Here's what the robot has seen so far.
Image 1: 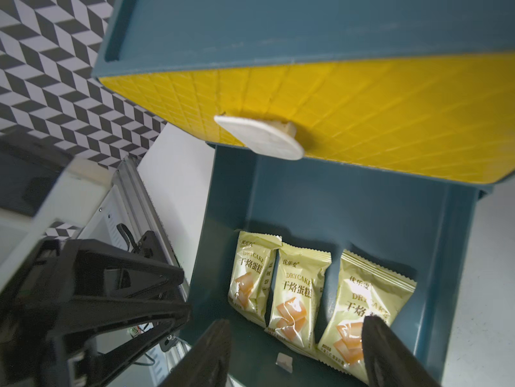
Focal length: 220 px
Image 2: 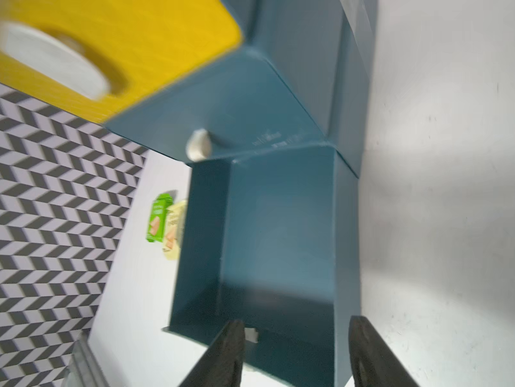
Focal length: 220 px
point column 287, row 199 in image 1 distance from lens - 226 mm
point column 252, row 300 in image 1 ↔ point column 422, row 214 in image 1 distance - 167 mm
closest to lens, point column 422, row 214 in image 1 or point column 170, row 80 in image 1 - point column 170, row 80 in image 1
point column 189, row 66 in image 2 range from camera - 96 mm
